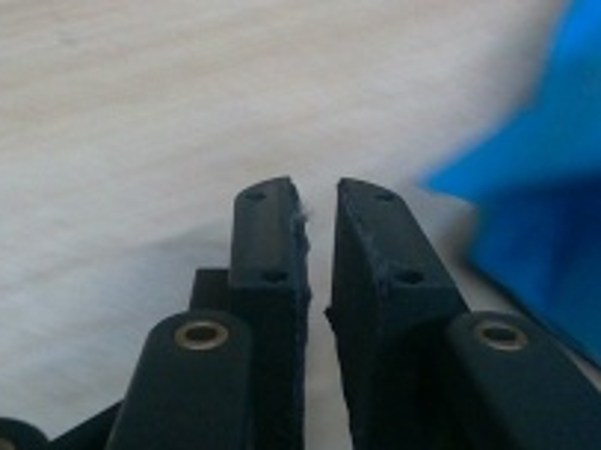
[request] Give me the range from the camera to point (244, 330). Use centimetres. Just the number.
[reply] 7.2
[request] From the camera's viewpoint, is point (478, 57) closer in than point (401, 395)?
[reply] no
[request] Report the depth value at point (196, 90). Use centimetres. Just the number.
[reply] 14.5
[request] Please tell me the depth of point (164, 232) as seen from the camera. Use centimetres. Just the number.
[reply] 12.9
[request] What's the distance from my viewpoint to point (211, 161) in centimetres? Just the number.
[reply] 13.7
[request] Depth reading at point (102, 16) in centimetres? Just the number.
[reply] 15.3
